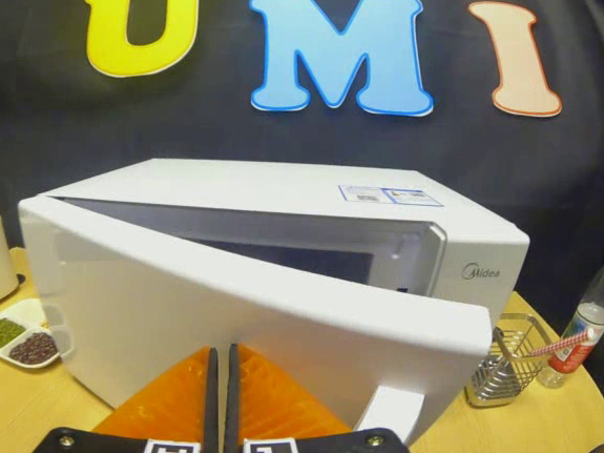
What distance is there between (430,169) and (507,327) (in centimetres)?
34.4

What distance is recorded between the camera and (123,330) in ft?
0.589

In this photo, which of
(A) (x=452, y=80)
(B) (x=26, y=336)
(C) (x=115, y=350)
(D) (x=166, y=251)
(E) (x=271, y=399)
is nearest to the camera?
(E) (x=271, y=399)

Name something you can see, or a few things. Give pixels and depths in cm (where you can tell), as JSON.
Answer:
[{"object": "wire basket", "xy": [506, 364]}, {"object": "white microwave", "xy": [386, 217], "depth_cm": 22.2}]

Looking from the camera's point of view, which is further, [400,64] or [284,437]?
[400,64]

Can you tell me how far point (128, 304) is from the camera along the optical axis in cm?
16.7

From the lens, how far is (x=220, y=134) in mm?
626

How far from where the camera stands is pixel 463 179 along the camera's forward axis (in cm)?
58.4

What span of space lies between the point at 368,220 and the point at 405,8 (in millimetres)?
603

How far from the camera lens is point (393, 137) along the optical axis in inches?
23.61

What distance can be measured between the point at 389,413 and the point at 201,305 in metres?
0.094

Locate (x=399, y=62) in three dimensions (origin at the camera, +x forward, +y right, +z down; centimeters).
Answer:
(56.4, 20.1, -34.4)

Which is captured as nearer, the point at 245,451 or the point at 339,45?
the point at 245,451

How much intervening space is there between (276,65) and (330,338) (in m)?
0.611

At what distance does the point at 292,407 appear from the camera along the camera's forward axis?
99mm

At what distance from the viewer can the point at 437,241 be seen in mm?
210

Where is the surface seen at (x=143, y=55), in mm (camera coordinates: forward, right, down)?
(578, -312, -415)

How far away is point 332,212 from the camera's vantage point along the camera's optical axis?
0.225m
